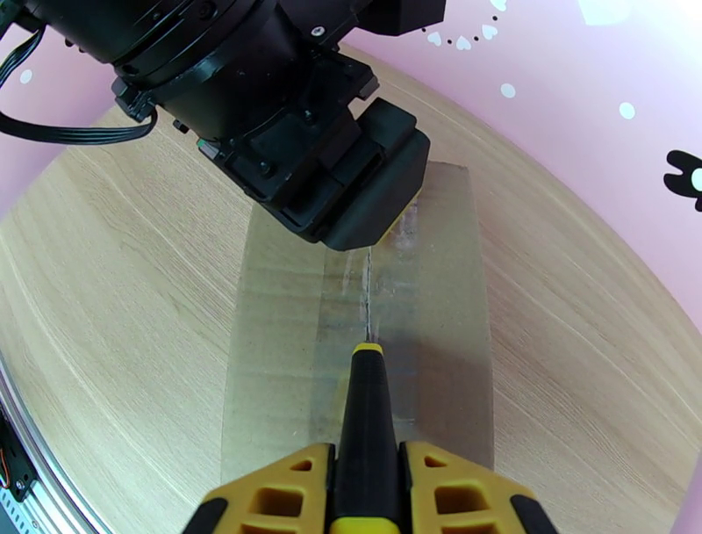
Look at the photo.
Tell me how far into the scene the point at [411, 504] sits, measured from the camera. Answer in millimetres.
64 millimetres

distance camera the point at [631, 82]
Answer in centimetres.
29.9 centimetres

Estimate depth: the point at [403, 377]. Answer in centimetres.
16.8 centimetres

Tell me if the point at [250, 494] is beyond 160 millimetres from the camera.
No

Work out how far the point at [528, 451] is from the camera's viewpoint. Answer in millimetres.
321 millimetres

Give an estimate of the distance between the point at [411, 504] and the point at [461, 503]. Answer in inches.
0.6 inches

